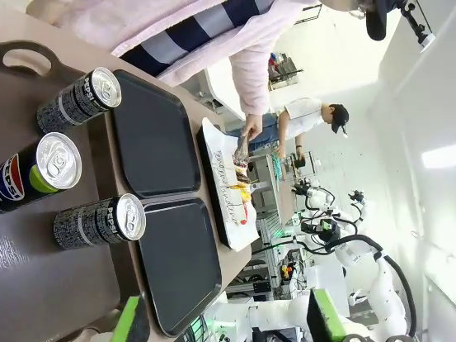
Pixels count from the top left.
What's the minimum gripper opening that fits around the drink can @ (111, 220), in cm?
4.7 cm.

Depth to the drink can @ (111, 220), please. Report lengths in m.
0.295 m.

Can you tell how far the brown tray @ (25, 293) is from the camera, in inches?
11.1 in.

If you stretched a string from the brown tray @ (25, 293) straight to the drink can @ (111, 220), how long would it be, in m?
0.135 m.

